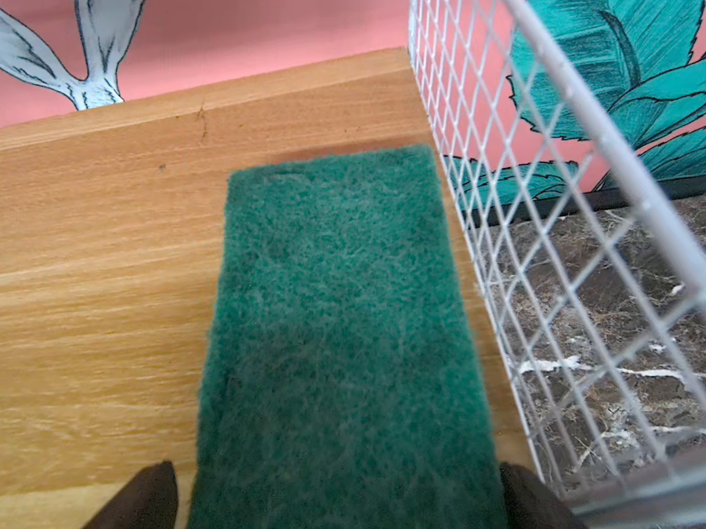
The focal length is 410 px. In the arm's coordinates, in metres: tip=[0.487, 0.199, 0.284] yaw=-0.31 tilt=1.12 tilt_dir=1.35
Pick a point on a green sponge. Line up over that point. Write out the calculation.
Green sponge: pixel (349, 488)
Spot straight below the gripper: (325, 489)
Gap right in the picture ≈ 0.007 m
Gap up in the picture ≈ -0.002 m
Picture right, in the arm's axes = (cos(yaw), sin(yaw)) = (cos(-0.31), sin(-0.31)) = (0.952, -0.305)
Picture up, in the arm's axes = (-sin(yaw), cos(yaw)) = (0.305, 0.952)
Move = gap right × picture right + gap up × picture up = 0.007 × (0.952, -0.305) + (-0.002) × (0.305, 0.952) = (0.006, -0.004) m
New position = tip + move = (0.487, 0.199) + (0.006, -0.004) = (0.493, 0.195) m
Length of the move = √(0.006² + (-0.004)²) = 0.007 m
Lined up before moving (within 0.02 m)? 0.007 < 0.02, so yes
